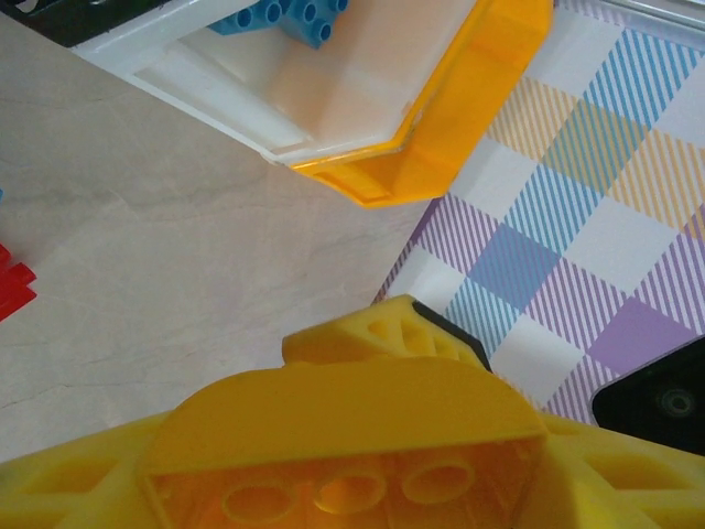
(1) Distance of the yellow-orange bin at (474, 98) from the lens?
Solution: about 32 centimeters
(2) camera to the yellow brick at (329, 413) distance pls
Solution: about 7 centimeters
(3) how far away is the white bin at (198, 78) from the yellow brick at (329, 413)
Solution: about 14 centimeters
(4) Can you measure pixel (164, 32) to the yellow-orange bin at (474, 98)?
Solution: about 25 centimeters
